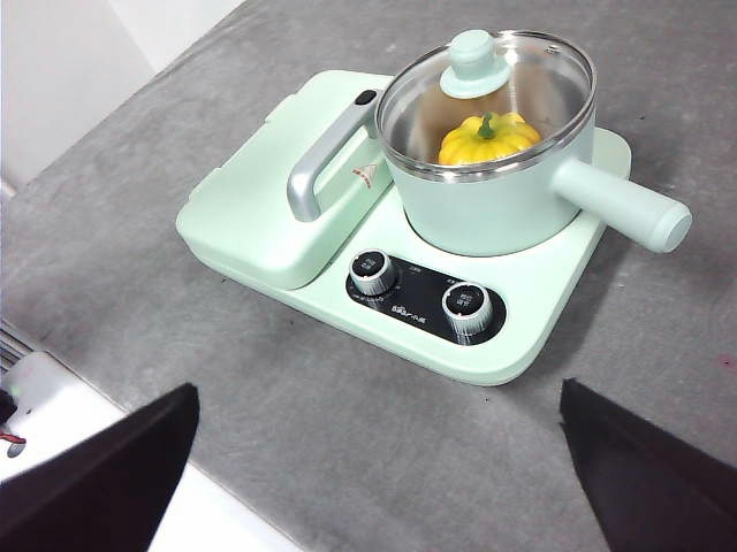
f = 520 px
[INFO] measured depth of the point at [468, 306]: 14.0 inches.
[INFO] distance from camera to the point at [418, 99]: 16.5 inches.
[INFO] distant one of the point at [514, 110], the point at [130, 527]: The point at [514, 110].
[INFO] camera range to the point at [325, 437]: 16.0 inches.
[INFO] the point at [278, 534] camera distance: 14.6 inches.
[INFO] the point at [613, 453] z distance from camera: 3.8 inches.
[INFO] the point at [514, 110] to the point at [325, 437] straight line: 11.5 inches.
